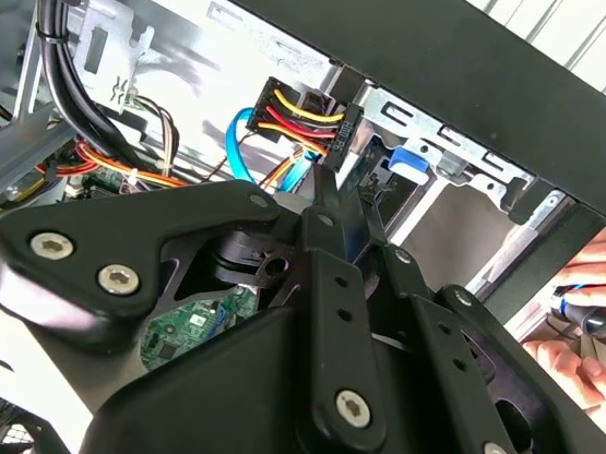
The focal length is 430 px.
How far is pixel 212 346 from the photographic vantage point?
72mm

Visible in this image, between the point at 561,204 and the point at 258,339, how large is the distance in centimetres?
16.0

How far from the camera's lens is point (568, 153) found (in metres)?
0.165

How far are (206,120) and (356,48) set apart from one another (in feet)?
0.691

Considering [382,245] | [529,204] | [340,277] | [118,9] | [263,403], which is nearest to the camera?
[263,403]

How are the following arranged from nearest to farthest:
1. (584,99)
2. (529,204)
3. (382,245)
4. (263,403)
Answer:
(263,403) < (382,245) < (584,99) < (529,204)

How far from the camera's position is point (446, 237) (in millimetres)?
274

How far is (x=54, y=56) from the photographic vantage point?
0.590 feet

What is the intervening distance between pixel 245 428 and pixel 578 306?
1.388 feet

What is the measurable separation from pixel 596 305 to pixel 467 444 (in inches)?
15.21

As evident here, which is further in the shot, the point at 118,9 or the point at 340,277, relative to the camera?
the point at 118,9

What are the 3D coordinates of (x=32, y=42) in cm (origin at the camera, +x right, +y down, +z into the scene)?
(-12.3, -8.4, 19.4)

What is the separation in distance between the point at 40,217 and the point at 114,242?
1.3 centimetres

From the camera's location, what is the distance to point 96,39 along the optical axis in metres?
0.246

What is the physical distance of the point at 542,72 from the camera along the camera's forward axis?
5.89 inches

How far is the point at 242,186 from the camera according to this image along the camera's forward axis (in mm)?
120

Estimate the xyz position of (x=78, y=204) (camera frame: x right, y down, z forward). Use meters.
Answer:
(-0.042, -0.004, 0.081)

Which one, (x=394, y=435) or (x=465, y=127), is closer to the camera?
(x=394, y=435)

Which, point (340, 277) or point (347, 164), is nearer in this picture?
point (340, 277)

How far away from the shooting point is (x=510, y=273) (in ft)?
0.639

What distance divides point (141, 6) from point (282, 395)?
304 mm

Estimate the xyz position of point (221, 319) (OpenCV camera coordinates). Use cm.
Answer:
(-7.6, 8.5, 40.0)

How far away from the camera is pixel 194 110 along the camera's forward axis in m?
0.330
